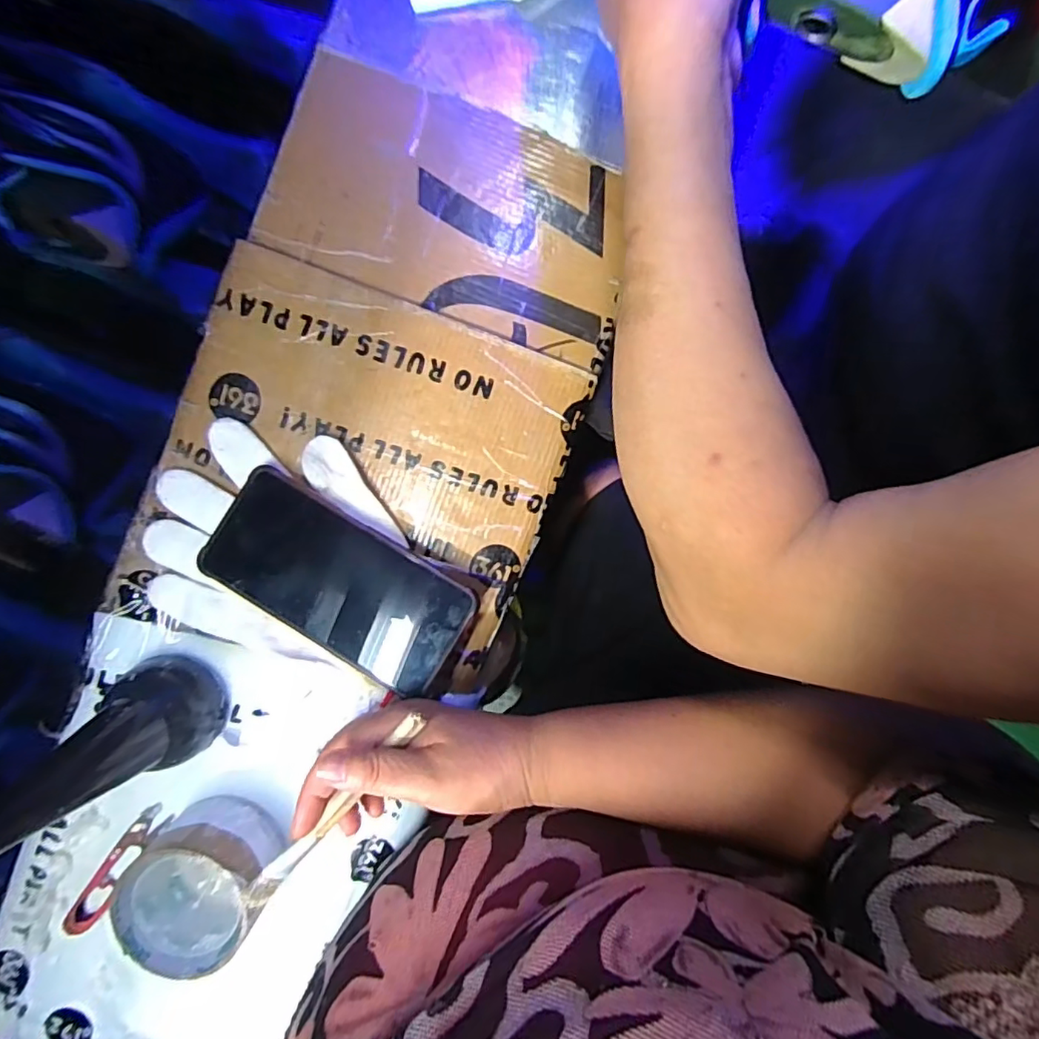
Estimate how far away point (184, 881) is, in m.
0.342
